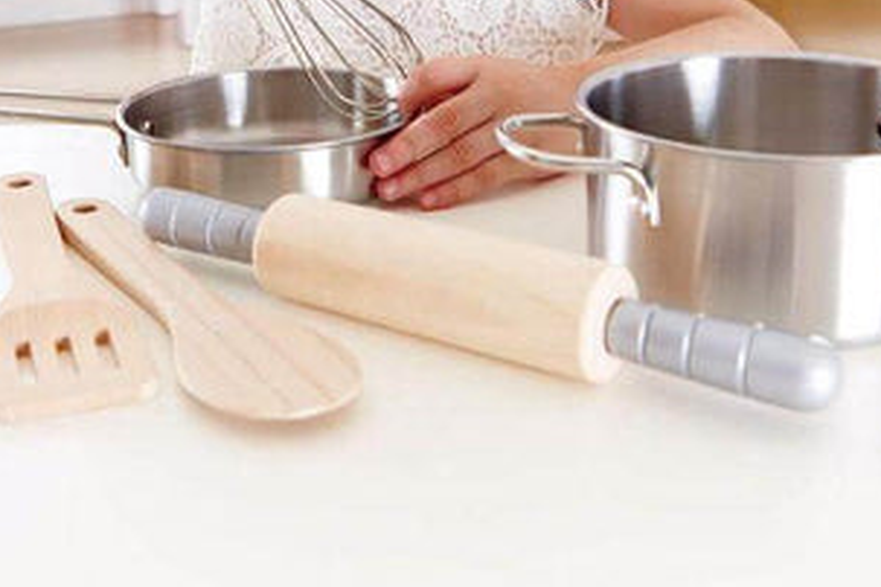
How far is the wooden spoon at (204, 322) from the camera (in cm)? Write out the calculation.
Edges: (56, 218), (358, 400)
True size across the view ≈ 11.3 cm
Size in pixels = √((358 - 56)² + (400 - 218)²) = 353 px
Focal length ≈ 1800 px
Depth = focal length · true size / size in pixels = 1800 · 11.3 / 353 = 57.6 cm
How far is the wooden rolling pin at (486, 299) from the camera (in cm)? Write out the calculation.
Edges: (138, 207), (839, 383)
True size across the view ≈ 23.9 cm
Size in pixels = √((839 - 138)² + (383 - 207)²) = 723 px
Depth = focal length · true size / size in pixels = 1800 · 23.9 / 723 = 59.5 cm
